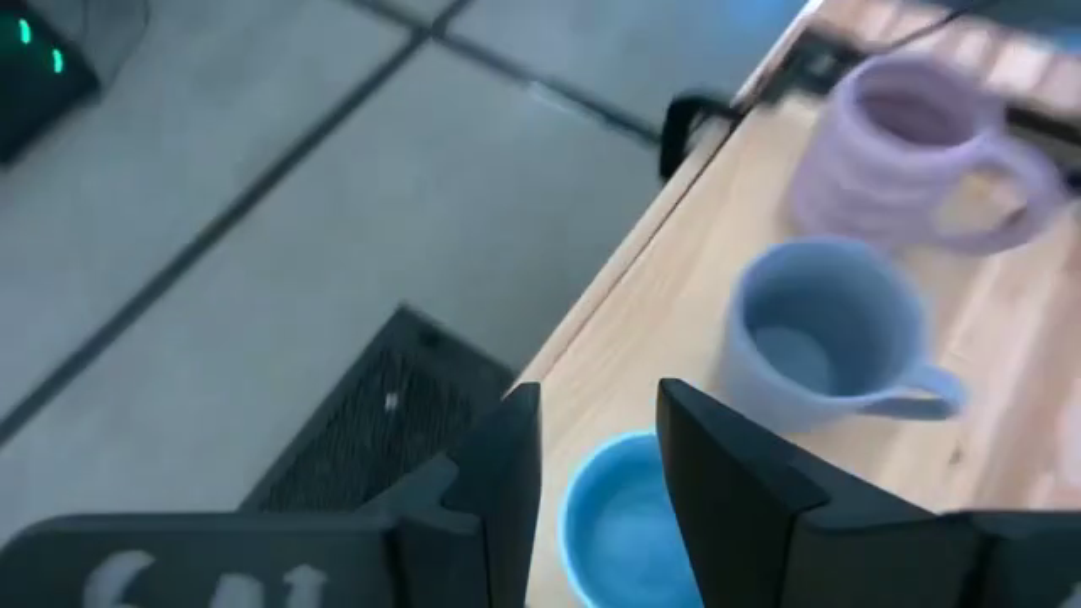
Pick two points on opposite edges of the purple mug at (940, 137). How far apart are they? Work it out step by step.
Real span ≈ 10.2 cm
Opposite edges: (918, 243), (954, 71)
Span in the image = √((954 − 918)² + (243 − 71)²) = 176 px
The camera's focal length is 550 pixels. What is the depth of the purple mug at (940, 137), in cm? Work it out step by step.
Distance from the camera = focal length × real span / span in the image = 550 × 10.2 / 176 = 31.9 cm
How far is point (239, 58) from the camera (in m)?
2.185
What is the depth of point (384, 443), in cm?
80.0
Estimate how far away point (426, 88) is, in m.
1.964
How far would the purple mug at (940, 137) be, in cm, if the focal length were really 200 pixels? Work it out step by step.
Distance from the camera = focal length × real span / span in the image = 200 × 10.2 / 176 = 11.6 cm
